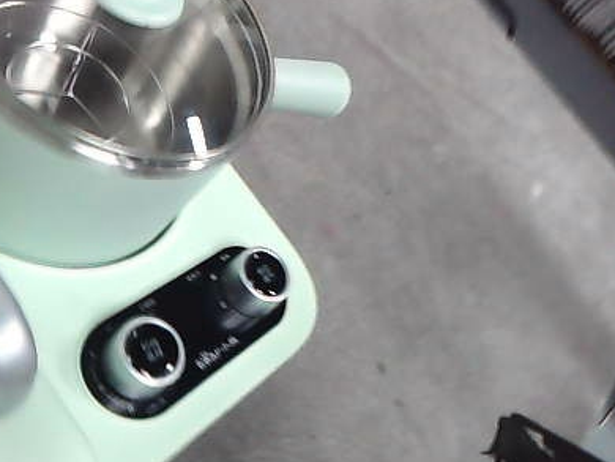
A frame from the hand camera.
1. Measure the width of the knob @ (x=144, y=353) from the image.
About 1.5 inches.
